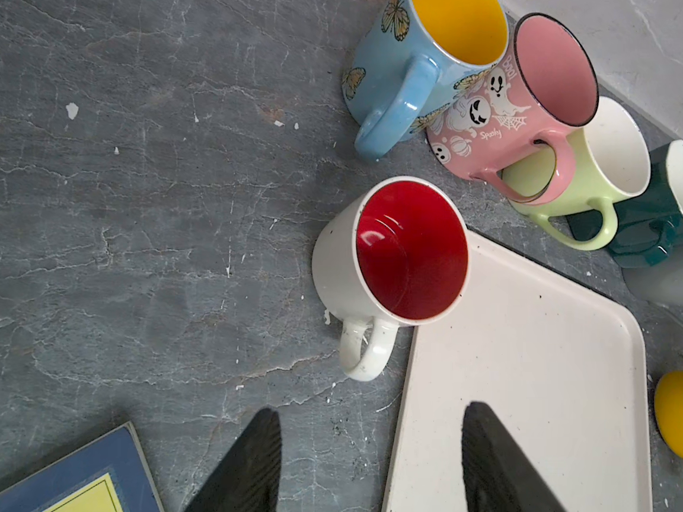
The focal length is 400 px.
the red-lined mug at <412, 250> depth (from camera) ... 12 inches
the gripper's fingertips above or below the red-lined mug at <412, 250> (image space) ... below
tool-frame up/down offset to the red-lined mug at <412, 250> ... down by 3 inches
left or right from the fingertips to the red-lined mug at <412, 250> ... right
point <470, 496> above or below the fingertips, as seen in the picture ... below
